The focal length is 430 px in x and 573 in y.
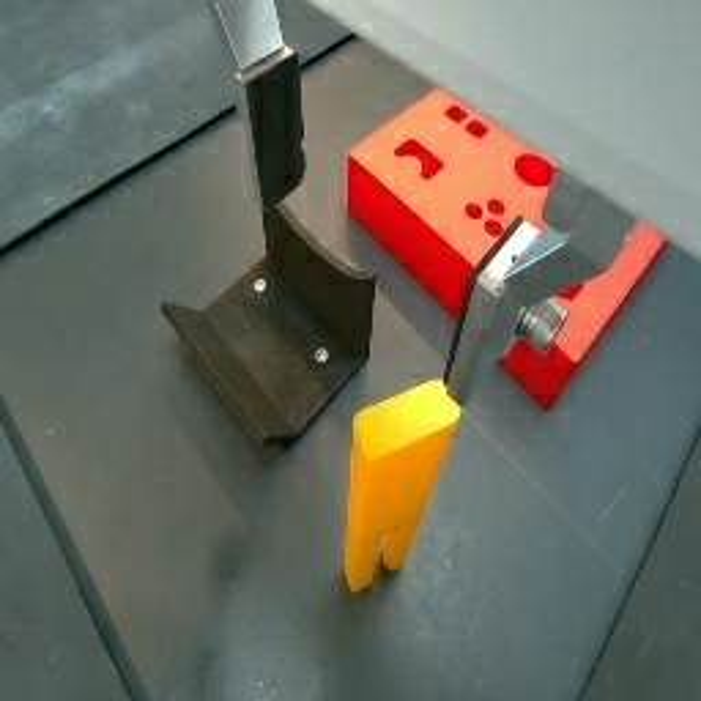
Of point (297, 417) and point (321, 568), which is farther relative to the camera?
point (297, 417)

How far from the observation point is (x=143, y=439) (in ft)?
1.019

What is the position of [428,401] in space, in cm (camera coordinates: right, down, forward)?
(3.7, 1.6, 18.2)

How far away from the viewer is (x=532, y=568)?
0.277 m

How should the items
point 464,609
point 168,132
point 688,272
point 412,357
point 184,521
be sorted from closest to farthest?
point 464,609
point 184,521
point 412,357
point 688,272
point 168,132

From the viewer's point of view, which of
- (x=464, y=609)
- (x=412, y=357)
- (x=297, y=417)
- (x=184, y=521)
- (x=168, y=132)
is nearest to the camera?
(x=464, y=609)

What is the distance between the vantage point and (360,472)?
0.185 metres

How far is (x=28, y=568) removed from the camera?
0.247 meters

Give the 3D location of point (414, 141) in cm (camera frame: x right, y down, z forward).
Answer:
(6.7, -14.5, 39.2)

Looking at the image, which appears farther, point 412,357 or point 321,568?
point 412,357

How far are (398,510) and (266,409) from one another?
12.4 centimetres

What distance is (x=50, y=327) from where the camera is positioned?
35.3cm

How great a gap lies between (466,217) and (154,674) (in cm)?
32.2

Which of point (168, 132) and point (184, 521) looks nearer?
point (184, 521)

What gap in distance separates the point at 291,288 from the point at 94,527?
0.195 metres

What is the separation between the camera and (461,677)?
0.816 ft

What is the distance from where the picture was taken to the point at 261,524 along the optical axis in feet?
0.938

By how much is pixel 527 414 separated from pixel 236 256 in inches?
10.54

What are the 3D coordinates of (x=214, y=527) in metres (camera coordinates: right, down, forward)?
(-0.085, 0.089, 0.284)

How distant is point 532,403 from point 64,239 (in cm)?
42.9

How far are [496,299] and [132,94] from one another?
0.453m

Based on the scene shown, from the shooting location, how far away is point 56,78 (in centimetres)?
40.2

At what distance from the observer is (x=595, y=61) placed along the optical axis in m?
0.061
